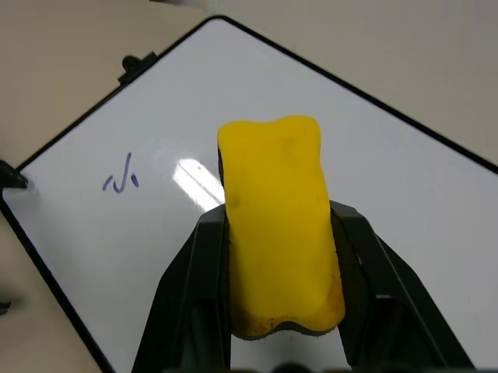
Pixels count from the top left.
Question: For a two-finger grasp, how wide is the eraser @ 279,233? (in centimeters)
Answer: 2.8 cm

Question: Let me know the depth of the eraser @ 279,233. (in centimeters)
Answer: 8.1 cm

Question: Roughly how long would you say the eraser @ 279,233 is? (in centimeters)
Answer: 6.2 cm

